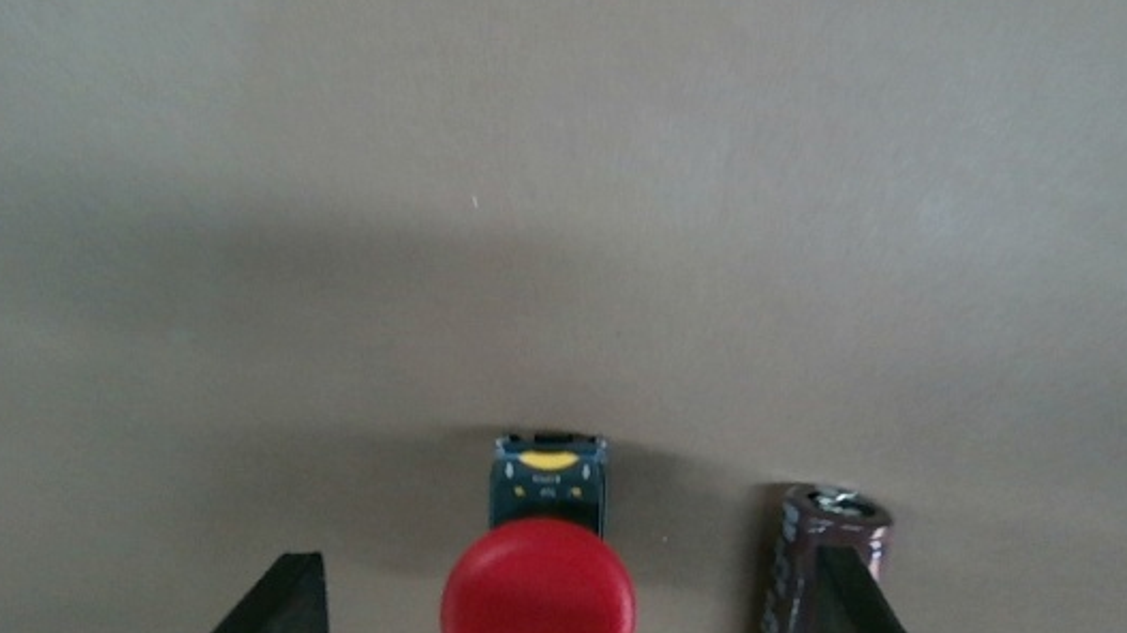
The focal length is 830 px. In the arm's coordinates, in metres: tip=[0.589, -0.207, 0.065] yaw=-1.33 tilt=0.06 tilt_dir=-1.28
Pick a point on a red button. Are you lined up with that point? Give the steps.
Red button: at (537, 608)
Where the gripper would land: (574, 568)
Gap right in the picture ≈ -0.007 m
Gap up in the picture ≈ -0.007 m
Picture right, in the arm's axes = (cos(yaw), sin(yaw)) = (cos(-1.33), sin(-1.33)) = (0.238, -0.971)
Picture up, in the arm's axes = (-sin(yaw), cos(yaw)) = (0.971, 0.238)
Move = gap right · picture right + gap up · picture up = -0.007 · (0.238, -0.971) + (-0.007) · (0.971, 0.238) = (-0.008, 0.005) m
Target = tip + move = (0.589, -0.207) + (-0.008, 0.005) = (0.581, -0.202) m
Length of the move = √((-0.008)² + 0.005²) = 0.009 m
Lined up (within 0.02 m)? 0.009 < 0.02, so yes
